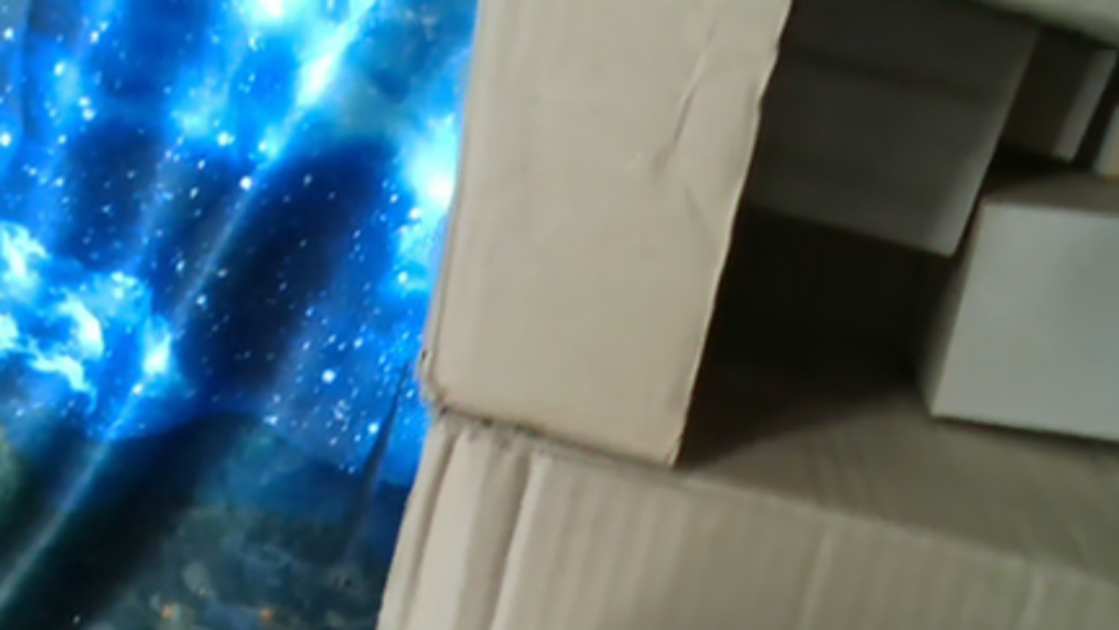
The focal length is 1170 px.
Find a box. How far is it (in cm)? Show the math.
Pixel: (1078, 299)
Endpoints: (1032, 428), (1117, 186)
Size in the image = sqrt((1117 - 1032)**2 + (428 - 186)**2) = 256 px
Actual size ~ 6.6 cm
Depth = focal length * actual size / size in the image = 1170 * 6.6 / 256 = 30.2 cm
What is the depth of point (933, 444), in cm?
29.9
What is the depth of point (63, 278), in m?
0.408
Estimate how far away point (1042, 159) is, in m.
0.327
